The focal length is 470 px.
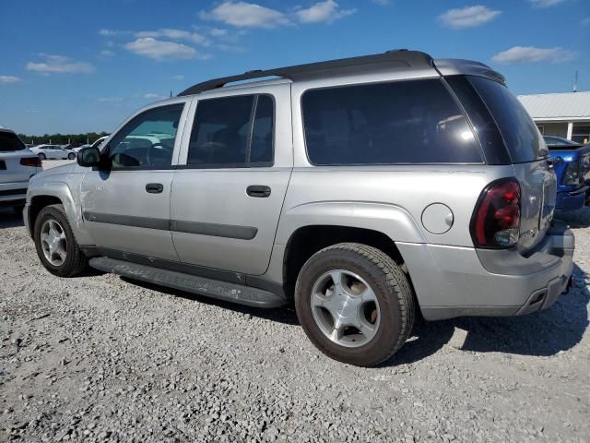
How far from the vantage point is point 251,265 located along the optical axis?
3.53m

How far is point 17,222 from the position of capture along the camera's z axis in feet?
28.8

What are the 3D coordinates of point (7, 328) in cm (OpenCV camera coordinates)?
(-228, 84, 374)

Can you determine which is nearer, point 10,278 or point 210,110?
point 210,110

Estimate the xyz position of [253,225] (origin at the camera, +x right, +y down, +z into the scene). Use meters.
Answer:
(-0.30, 0.03, 3.40)

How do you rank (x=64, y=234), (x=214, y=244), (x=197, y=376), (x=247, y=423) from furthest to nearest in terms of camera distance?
(x=64, y=234) → (x=214, y=244) → (x=197, y=376) → (x=247, y=423)

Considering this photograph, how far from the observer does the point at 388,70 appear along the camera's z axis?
9.95 feet

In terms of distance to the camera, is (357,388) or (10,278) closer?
(357,388)

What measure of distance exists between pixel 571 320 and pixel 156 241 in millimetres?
3527

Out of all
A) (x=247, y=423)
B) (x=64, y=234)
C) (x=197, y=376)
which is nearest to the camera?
(x=247, y=423)

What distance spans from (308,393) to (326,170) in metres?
1.40

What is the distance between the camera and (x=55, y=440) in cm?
235

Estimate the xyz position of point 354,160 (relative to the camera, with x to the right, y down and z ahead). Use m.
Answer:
(0.39, -0.40, 3.05)

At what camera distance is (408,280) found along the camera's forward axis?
308 cm

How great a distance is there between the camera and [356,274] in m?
2.99

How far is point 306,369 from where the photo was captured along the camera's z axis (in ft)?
10.2

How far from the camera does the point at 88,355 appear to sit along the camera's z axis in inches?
129

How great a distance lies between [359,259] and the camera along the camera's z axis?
2.96 m

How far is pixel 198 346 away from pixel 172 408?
805 mm

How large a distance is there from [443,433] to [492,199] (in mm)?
1245

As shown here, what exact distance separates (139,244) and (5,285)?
176 cm

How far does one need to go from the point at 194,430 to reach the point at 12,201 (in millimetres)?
7391

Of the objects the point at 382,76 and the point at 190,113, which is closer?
the point at 382,76
